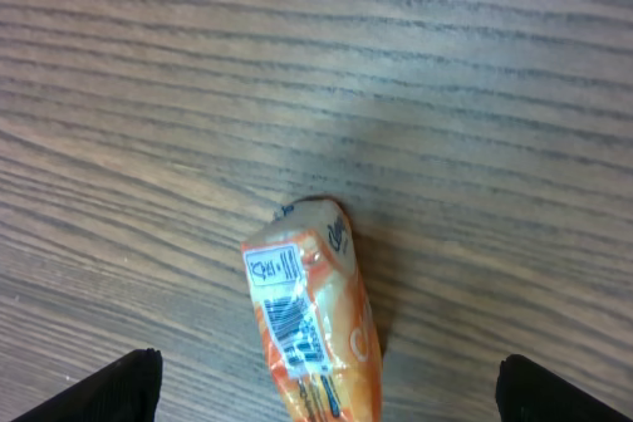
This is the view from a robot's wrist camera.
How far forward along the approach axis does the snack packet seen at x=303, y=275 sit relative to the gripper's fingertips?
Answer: Still 2.9 centimetres.
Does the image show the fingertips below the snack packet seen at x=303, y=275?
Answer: Yes.
